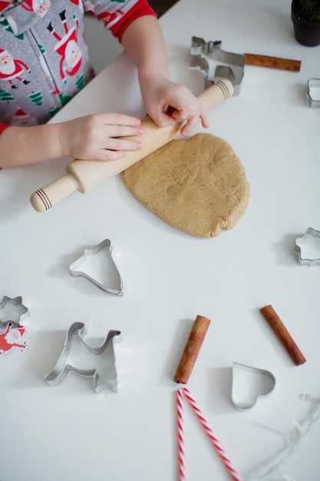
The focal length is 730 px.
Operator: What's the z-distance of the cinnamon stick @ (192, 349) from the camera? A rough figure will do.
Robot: About 0.78 meters.
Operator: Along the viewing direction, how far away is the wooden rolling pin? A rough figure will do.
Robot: Its depth is about 0.87 meters.
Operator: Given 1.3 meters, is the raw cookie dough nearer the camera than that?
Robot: yes
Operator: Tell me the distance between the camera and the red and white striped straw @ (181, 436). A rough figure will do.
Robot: Estimated at 0.75 meters.
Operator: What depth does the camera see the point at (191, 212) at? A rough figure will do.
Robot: 0.86 meters.
